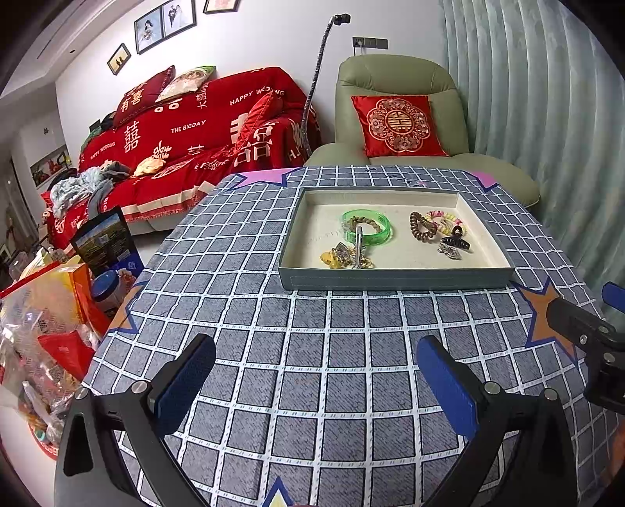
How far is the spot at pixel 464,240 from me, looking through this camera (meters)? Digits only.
0.292
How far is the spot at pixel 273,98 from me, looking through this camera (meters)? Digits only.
0.961
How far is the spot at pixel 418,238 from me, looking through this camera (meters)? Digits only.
0.321
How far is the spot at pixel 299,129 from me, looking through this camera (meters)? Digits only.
1.019
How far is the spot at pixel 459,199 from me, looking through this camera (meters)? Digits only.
0.373
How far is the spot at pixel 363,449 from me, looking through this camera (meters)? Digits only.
0.145
